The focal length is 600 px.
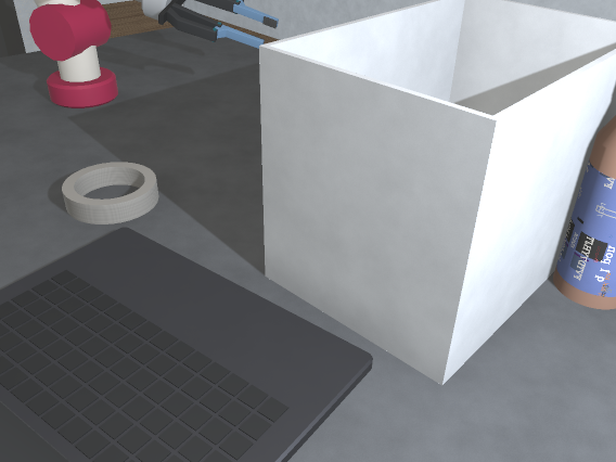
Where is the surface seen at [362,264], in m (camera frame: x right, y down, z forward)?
(0.043, 0.026, 0.470)

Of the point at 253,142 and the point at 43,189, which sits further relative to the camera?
the point at 253,142

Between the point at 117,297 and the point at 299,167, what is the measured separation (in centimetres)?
20.0

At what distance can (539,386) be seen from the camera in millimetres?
462

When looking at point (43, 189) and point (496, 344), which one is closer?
point (496, 344)

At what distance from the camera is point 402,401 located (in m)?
0.448

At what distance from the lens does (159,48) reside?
118.1cm

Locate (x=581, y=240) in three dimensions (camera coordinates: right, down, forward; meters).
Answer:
(0.243, 0.008, 0.523)

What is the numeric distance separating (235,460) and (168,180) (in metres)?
0.419

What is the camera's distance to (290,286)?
55.3 centimetres

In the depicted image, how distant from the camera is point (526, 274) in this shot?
0.518 m

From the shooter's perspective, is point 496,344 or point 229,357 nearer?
point 229,357

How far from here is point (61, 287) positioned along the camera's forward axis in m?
0.536

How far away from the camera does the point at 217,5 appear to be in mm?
811

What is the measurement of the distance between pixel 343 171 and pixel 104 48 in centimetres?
89.6

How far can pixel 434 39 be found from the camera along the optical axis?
62.3 cm

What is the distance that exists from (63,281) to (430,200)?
0.341 meters
